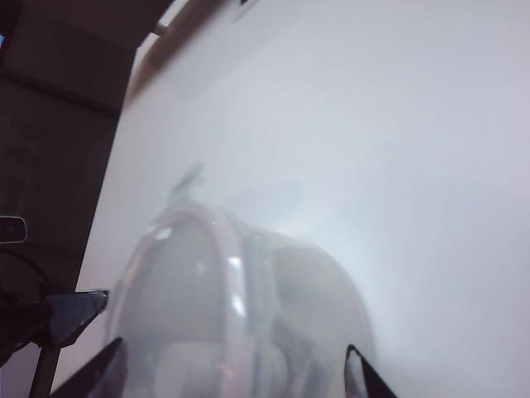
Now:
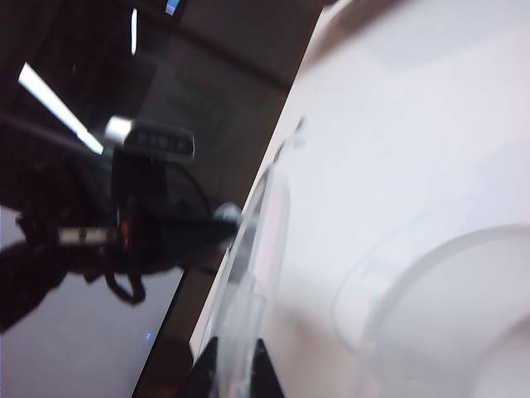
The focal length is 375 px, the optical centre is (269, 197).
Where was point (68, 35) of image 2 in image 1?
out of view
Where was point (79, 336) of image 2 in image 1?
out of view
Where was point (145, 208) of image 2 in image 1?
moved
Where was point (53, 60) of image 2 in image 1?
out of view
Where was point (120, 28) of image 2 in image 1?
out of view
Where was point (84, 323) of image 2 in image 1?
out of view
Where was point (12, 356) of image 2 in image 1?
out of view
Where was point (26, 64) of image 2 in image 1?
out of view
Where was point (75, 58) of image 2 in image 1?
out of view
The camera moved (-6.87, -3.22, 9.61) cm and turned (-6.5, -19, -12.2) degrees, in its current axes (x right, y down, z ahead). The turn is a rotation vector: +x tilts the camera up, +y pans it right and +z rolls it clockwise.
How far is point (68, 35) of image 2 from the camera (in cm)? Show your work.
Same point in image 1: out of view, so can't triangulate
Depth: about 232.7 cm
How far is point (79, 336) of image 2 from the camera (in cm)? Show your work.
Same point in image 1: out of view, so can't triangulate
Depth: about 135.4 cm
